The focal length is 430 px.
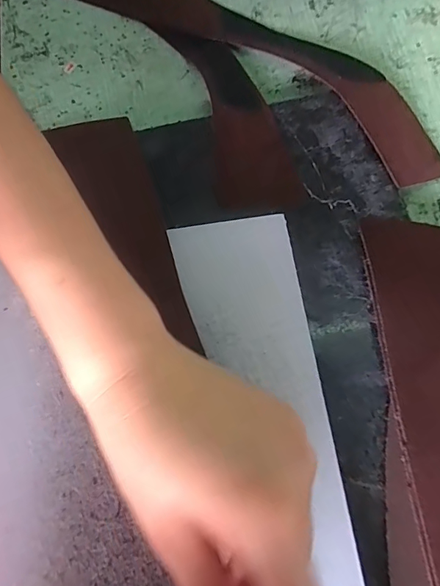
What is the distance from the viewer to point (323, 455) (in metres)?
0.228

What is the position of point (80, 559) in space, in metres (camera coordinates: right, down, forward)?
(-0.072, 0.133, 0.217)

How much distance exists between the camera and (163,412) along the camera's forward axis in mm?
164

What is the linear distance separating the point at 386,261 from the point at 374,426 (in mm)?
97

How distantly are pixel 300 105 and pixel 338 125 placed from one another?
0.098 ft

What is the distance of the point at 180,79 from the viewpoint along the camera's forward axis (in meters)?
0.338

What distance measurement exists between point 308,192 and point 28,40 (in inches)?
11.00

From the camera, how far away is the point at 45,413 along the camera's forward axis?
230mm

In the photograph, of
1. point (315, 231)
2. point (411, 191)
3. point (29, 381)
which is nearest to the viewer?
point (29, 381)

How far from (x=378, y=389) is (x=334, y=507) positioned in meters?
0.075

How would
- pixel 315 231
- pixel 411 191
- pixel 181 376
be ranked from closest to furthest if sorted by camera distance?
1. pixel 181 376
2. pixel 315 231
3. pixel 411 191

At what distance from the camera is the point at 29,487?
0.222m

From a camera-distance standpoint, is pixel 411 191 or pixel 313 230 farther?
pixel 411 191

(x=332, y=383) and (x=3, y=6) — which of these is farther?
(x=3, y=6)

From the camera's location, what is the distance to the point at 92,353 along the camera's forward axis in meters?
0.170

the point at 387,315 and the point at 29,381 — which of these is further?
the point at 387,315

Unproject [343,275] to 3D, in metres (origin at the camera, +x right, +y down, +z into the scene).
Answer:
(0.074, -0.012, 0.283)

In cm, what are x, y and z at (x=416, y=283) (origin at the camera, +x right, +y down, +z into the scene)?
(11.4, -0.8, 27.5)

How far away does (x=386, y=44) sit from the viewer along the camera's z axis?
1.147ft

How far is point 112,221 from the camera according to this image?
284 mm

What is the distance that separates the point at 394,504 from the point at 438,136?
25.1cm

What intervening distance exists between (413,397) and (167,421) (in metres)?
0.159

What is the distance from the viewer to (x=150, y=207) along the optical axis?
0.290 metres
